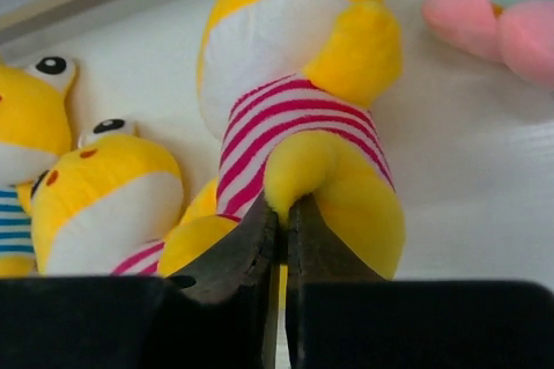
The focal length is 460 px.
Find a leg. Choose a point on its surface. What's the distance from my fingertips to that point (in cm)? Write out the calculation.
Where the fingertips would meet: pixel (288, 195), depth ≈ 14.9 cm
Leg: pixel (457, 8), depth ≈ 22.3 cm
Forward = object depth - fingertip depth = 22.3 - 14.9 = 7.4 cm
Right of the fingertips ≈ 8.0 cm
Down from the fingertips ≈ -8.2 cm
Total distance = √(forward² + right² + down²) = √(7.4² + 8.0² + (-8.2)²) = 13.6 cm
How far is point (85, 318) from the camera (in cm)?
3.2
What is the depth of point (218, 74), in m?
0.211
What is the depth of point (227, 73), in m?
0.209
